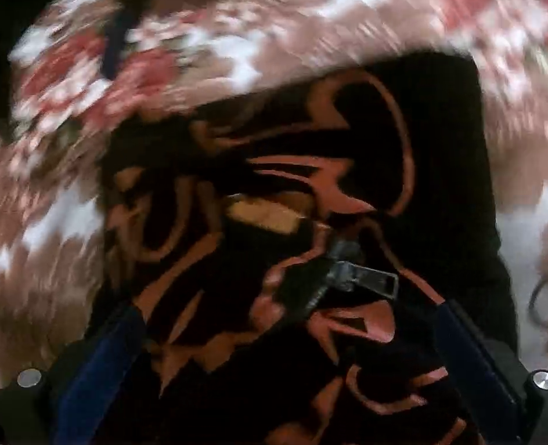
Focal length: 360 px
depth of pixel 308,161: 9.3 inches
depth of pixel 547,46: 9.7 inches
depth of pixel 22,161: 15.1 inches
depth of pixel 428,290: 7.7 inches
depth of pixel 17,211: 14.2 inches
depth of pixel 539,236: 7.7 inches
